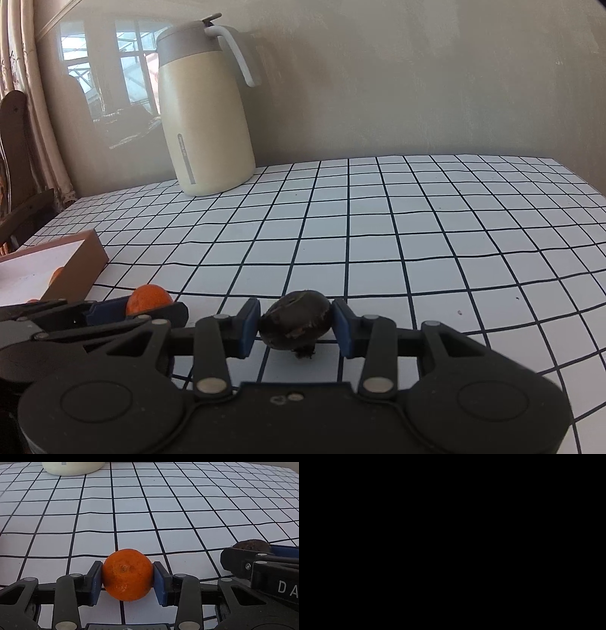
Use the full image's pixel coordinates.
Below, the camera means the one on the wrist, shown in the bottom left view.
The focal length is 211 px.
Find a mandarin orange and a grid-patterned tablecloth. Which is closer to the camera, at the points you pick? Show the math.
Mandarin orange: pixel (127, 574), depth ≈ 13.2 cm
Grid-patterned tablecloth: pixel (156, 512), depth ≈ 27.5 cm
Comparison: 13.2 < 27.5
Closer: mandarin orange
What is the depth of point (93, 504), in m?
0.29
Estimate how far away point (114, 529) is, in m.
0.24
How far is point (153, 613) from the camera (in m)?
0.15
